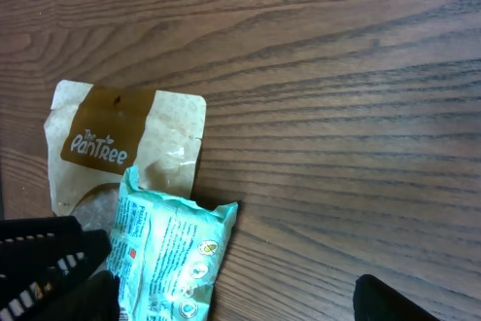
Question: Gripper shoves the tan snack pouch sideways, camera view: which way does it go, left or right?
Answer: Left

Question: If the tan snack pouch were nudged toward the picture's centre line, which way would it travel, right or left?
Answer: Right

